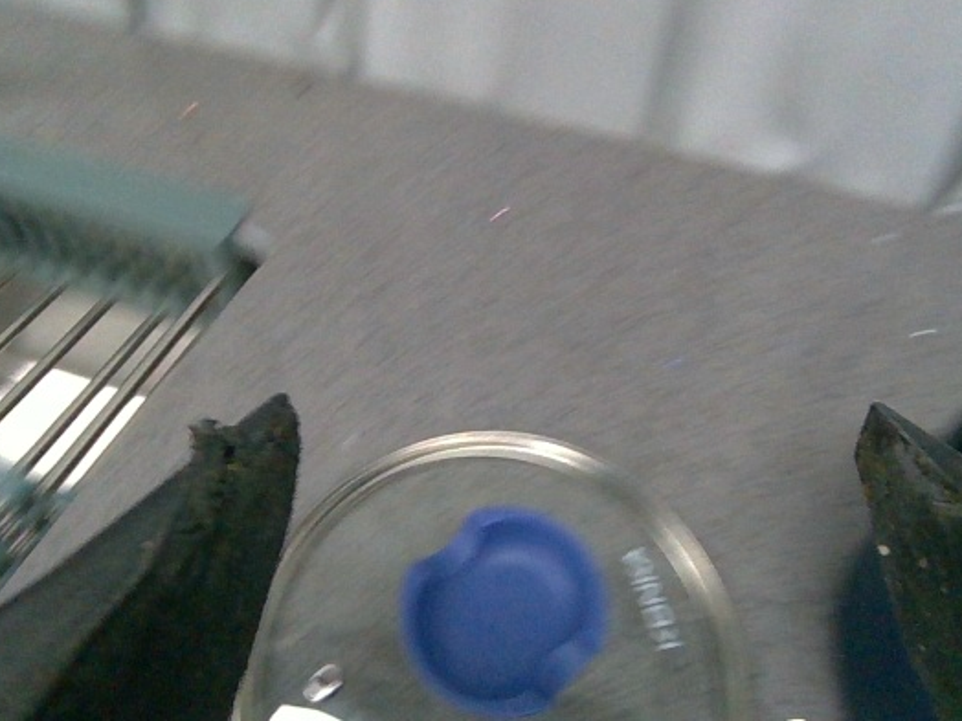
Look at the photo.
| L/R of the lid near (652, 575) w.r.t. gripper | right |
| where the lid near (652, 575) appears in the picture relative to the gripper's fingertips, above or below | below |
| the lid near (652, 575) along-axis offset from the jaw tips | 4.1 inches |
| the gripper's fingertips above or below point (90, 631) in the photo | above |
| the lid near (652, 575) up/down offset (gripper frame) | down: 6.4 inches |
